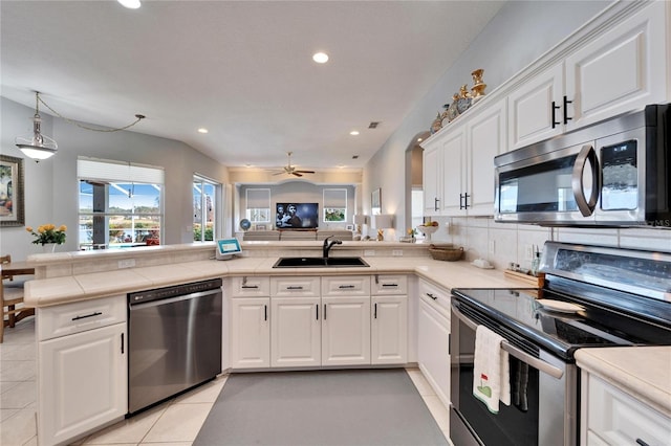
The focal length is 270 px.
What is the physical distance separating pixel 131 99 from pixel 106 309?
3.26 m

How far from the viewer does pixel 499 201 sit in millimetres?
1553

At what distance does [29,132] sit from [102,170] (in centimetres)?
100

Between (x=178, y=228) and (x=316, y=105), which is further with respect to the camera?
(x=178, y=228)

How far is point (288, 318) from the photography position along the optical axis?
2.27m

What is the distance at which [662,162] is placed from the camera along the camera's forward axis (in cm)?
83

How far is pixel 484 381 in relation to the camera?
1183mm

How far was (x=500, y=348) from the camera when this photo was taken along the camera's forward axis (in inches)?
43.7

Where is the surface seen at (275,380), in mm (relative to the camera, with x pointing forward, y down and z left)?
(2266, 1324, 506)

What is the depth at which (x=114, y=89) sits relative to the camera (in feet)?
11.0

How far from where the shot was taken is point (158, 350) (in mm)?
1869

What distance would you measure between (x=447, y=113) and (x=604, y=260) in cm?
161

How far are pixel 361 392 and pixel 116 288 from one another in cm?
187

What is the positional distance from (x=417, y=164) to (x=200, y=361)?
448cm

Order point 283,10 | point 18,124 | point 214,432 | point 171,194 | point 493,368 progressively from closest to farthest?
point 493,368
point 214,432
point 283,10
point 18,124
point 171,194

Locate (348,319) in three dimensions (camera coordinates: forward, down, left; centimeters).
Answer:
(231, 83, -11)

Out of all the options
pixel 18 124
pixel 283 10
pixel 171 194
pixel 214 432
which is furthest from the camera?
pixel 171 194

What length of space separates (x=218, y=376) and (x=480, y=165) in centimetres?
265

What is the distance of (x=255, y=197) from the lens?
9969 mm

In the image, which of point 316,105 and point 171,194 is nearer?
point 316,105

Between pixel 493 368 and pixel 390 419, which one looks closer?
pixel 493 368

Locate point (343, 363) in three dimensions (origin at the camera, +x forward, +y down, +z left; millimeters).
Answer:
(2320, 1212, -68)

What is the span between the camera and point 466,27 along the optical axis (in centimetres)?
229
